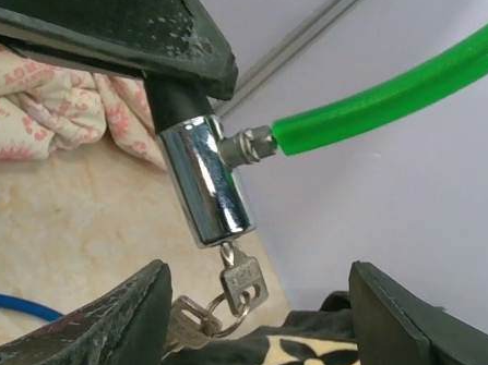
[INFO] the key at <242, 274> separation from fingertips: 0.3 in
